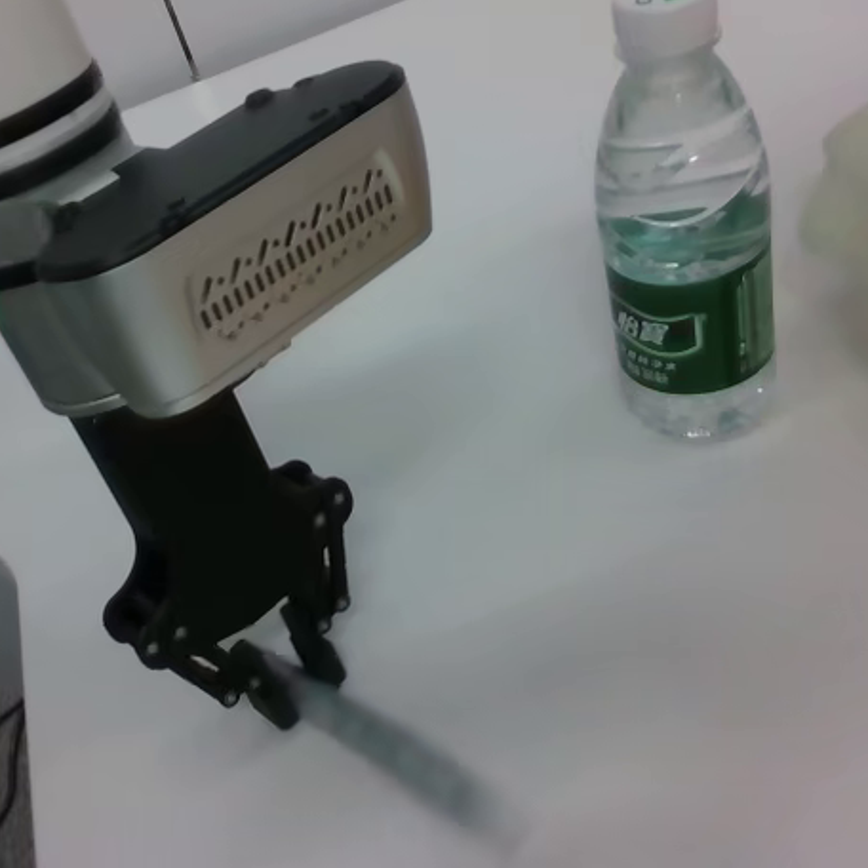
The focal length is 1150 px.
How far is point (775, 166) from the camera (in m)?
0.589
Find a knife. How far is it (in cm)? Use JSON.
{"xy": [385, 749], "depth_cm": 39.9}
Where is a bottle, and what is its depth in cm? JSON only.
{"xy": [690, 242], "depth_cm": 40.4}
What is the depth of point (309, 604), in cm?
40.0
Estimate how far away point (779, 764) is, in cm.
36.0
